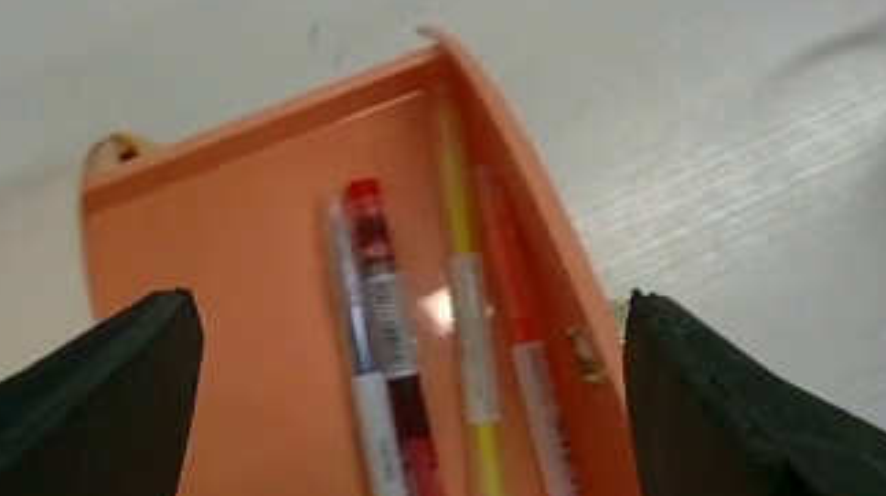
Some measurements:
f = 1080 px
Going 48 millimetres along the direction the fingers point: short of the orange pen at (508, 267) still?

yes

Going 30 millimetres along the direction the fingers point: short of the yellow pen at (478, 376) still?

yes

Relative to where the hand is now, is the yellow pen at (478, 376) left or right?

right

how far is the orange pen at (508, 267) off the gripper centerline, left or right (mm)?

25 right

